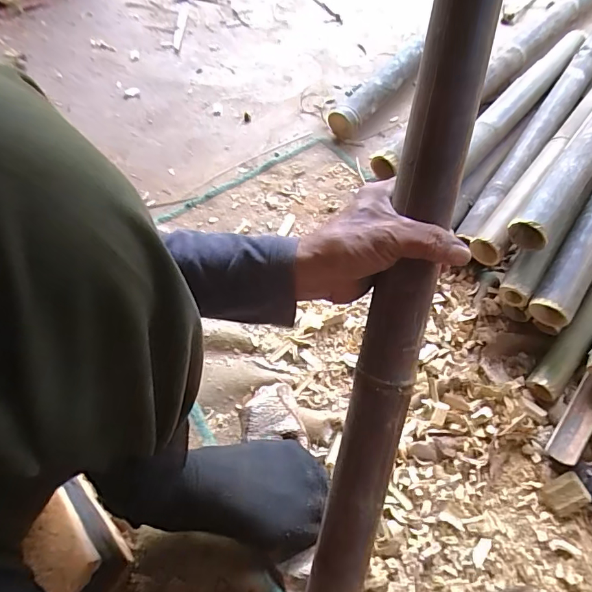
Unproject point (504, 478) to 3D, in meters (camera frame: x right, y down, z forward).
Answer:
(0.261, 0.227, 0.529)

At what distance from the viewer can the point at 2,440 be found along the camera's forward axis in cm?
19.5

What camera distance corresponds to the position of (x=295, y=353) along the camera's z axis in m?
0.64

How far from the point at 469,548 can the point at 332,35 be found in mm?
1108

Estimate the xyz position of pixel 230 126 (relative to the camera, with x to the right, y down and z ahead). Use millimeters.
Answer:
(-131, -350, 894)

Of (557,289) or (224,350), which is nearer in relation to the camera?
(557,289)

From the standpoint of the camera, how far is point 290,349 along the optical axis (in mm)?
637

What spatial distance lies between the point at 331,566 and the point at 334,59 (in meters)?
0.96

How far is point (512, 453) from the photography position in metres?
0.54

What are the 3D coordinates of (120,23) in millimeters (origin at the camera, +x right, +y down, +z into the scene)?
(-428, -679, 1095)

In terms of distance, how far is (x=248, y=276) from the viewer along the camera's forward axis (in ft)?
1.18

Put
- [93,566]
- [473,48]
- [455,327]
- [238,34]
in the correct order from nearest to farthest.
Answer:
[473,48] → [93,566] → [455,327] → [238,34]

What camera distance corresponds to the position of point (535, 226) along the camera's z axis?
20.91 inches

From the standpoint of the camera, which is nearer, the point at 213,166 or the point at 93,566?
the point at 93,566

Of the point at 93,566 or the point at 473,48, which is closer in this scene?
the point at 473,48

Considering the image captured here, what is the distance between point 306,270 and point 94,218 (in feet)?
0.65

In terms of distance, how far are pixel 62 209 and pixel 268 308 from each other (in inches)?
9.50

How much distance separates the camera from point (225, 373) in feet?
2.08

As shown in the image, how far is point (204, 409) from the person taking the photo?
61.1cm

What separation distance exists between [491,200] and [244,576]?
1.987 feet

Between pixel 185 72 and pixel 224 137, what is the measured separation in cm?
23.8

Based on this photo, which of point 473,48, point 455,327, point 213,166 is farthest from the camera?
point 213,166

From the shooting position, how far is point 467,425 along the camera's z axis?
553 millimetres
